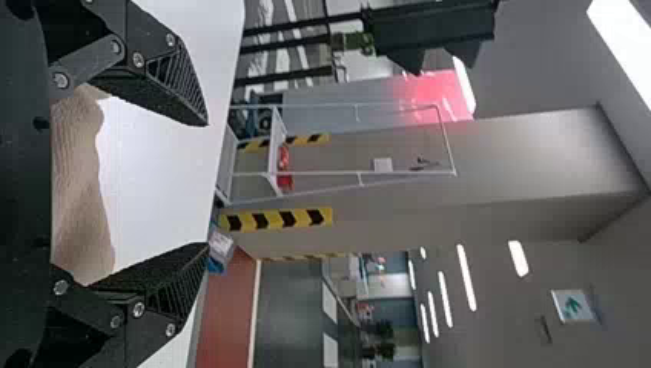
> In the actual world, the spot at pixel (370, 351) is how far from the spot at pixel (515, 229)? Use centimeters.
1309.1 centimeters
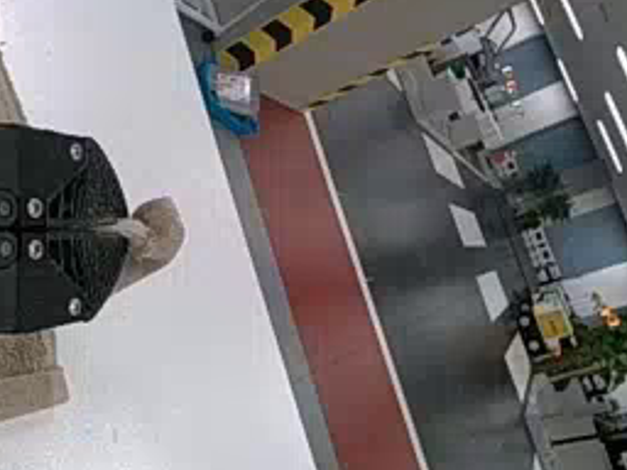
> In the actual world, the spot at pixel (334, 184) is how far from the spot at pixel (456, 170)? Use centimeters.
572.0 centimeters
